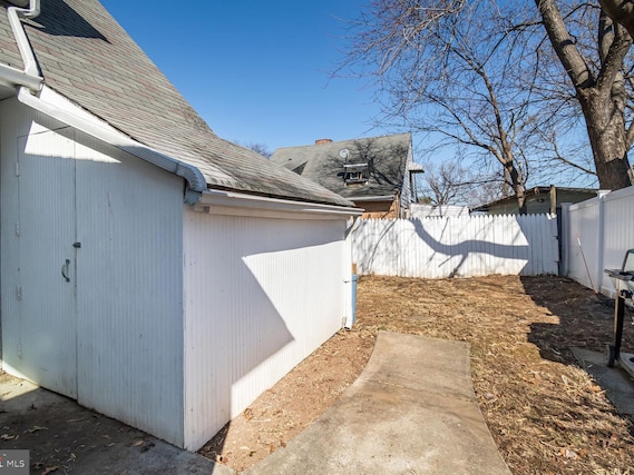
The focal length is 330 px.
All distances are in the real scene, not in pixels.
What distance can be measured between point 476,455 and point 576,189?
15.5 m

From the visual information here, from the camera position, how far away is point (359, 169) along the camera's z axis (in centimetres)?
1736

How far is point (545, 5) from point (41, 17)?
963 centimetres

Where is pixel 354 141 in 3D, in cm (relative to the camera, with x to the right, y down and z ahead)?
(229, -587, 2008)

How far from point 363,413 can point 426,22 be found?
7020 mm

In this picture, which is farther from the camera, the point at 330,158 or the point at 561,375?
the point at 330,158

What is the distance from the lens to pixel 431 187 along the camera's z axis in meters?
35.8

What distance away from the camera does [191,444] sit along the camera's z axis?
2551mm

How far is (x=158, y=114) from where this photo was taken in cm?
443

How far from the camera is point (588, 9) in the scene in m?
9.30

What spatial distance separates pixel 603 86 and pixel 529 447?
870 cm

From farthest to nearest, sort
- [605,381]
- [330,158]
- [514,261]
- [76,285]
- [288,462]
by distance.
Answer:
[330,158] > [514,261] > [605,381] > [76,285] > [288,462]

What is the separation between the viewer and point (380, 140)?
1951cm

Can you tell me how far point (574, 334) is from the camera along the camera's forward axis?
209 inches

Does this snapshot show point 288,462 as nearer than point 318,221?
Yes

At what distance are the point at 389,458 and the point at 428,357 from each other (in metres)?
2.25

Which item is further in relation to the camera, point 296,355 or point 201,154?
point 296,355

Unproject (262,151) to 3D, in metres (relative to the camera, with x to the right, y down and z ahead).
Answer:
(-7.34, -11.47, 43.50)

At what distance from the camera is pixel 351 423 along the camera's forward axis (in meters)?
3.02

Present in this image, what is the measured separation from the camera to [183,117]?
5209mm

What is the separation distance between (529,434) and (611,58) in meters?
8.72

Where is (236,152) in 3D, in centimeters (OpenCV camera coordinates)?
(-124, -130, 500)

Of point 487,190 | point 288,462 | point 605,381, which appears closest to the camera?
point 288,462
